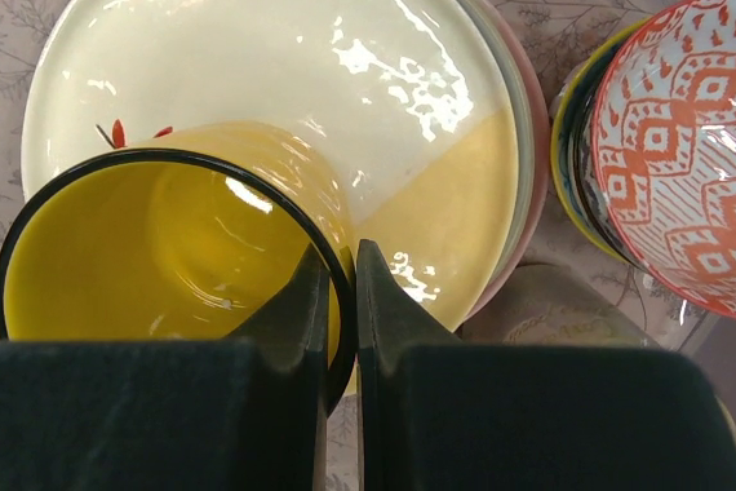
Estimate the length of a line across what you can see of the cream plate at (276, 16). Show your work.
Real size ~ 19.4 cm
Edges: (60, 19), (516, 162)
Apparent size = sqrt((516 - 60)**2 + (162 - 19)**2) = 478 px
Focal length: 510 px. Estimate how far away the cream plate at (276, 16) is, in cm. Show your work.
Distance = focal length * real size / apparent size = 510 * 19.4 / 478 = 20.7 cm
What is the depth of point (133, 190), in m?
0.149
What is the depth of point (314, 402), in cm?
6.2
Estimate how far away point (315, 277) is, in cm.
11.0
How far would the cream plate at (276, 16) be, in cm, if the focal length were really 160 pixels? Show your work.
Distance = focal length * real size / apparent size = 160 * 19.4 / 478 = 6.5 cm
